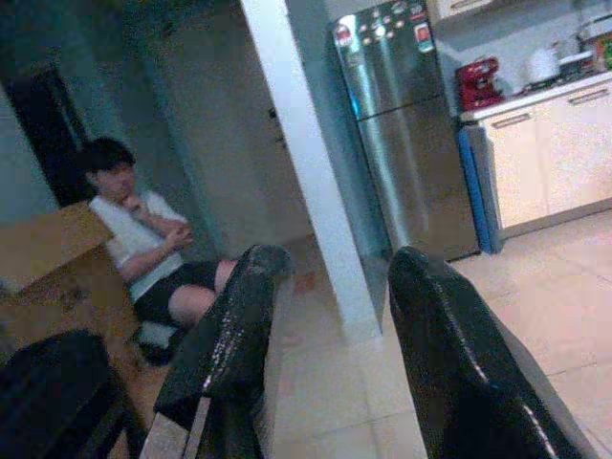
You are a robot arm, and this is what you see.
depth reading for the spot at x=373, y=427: 42.8 inches
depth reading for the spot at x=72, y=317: 40.0 inches
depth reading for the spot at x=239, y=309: 2.7 inches
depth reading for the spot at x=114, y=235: 47.9 inches
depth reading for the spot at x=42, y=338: 36.4 inches
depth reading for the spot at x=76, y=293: 41.3 inches
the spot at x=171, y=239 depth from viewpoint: 54.4 inches
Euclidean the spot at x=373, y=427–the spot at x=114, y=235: 37.9 inches
